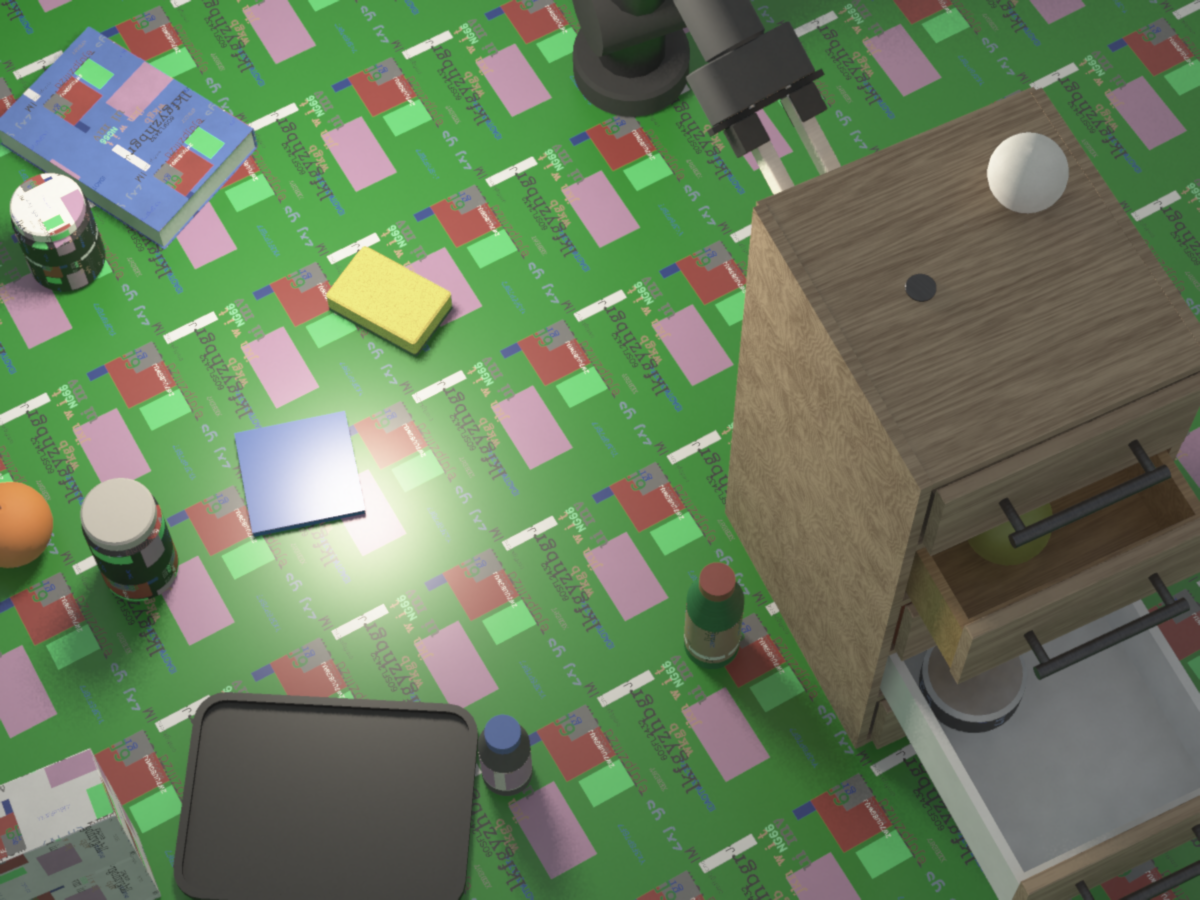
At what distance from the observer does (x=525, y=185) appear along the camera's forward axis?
2.431 metres

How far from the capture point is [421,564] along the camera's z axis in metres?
2.254

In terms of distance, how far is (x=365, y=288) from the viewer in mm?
2348

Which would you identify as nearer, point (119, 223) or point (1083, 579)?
point (1083, 579)

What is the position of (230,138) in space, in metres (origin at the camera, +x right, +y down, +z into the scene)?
(-0.355, -0.299, 2.417)

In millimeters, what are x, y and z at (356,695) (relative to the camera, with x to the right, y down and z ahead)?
(-213, 214, 2199)

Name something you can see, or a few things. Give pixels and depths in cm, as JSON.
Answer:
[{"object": "sponge", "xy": [389, 301], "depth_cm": 234.1}, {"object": "bottle", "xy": [714, 617], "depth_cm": 211.3}]

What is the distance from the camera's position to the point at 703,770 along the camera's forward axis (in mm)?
2167

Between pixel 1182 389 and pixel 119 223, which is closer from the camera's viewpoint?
pixel 1182 389

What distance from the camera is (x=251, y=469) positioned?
2.287m

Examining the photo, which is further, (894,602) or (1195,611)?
(1195,611)

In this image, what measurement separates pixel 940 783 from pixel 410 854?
45.3 cm

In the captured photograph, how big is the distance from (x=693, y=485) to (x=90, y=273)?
60.3 centimetres

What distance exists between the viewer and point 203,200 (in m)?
2.419

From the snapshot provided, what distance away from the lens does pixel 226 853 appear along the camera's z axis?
213.3cm

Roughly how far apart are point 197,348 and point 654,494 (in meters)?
0.452

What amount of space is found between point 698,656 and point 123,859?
20.51 inches

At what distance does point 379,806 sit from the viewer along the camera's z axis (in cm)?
215.1
